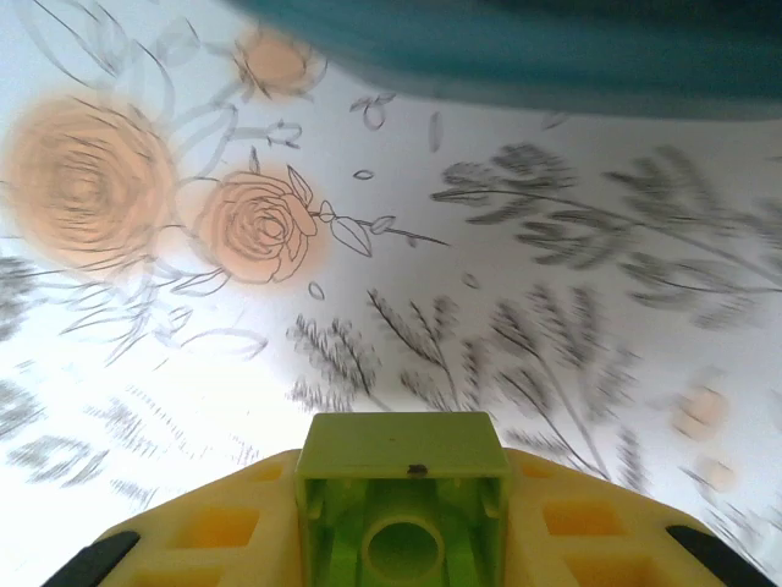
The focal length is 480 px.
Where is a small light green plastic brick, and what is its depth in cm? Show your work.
Position in the image: (403, 492)
Endpoints: (297, 500), (507, 500)
Size in pixels = 507 − 297 = 210 px
Real size ≈ 3.2 cm
Depth = focal length × real size / size in pixels = 480 × 3.2 / 210 = 7.3 cm
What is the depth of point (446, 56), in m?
0.107
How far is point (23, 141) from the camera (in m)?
0.110
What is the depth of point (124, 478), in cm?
12.4
